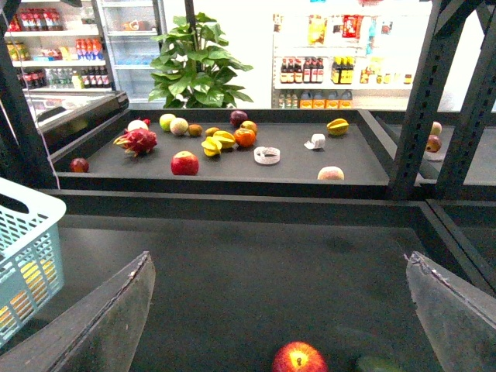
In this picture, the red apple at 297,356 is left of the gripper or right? right
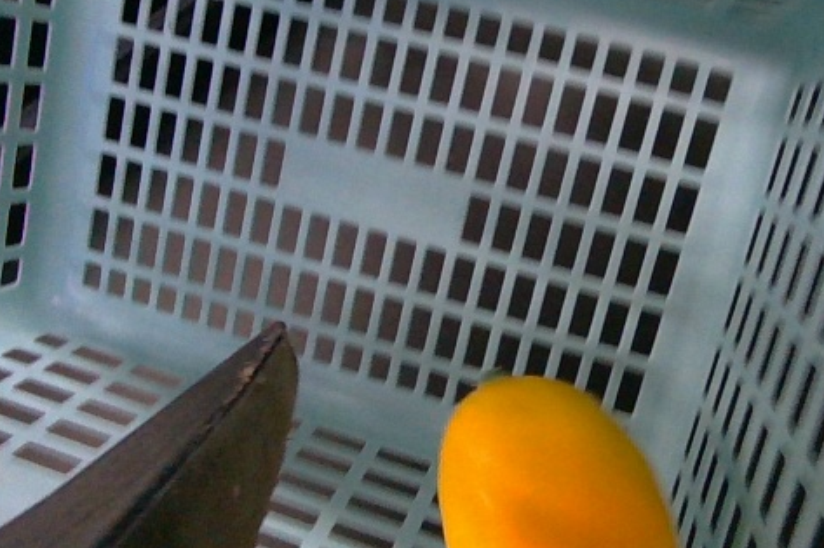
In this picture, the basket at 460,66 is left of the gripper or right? left
